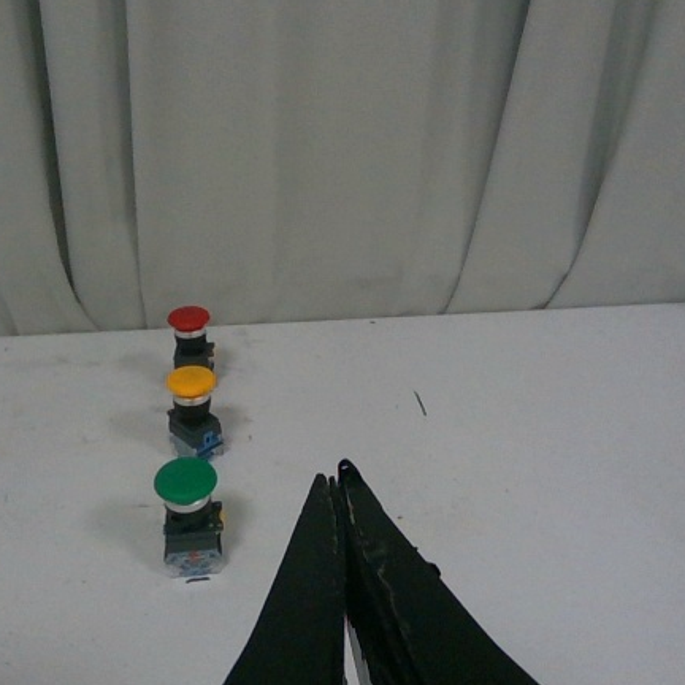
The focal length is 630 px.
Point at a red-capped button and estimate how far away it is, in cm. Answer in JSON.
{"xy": [189, 319], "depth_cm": 56.2}
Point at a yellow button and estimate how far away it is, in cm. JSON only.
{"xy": [189, 382], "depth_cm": 47.3}
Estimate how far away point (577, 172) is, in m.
0.61
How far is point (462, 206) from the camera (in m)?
0.63
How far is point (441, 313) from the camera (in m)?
0.71
